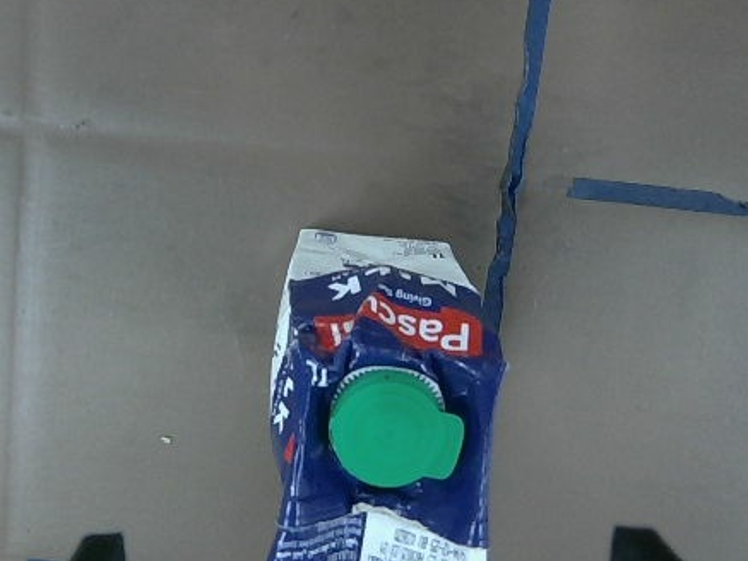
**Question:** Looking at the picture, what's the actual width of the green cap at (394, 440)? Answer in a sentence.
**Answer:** For the green cap at (394, 440), the width is 35 mm.

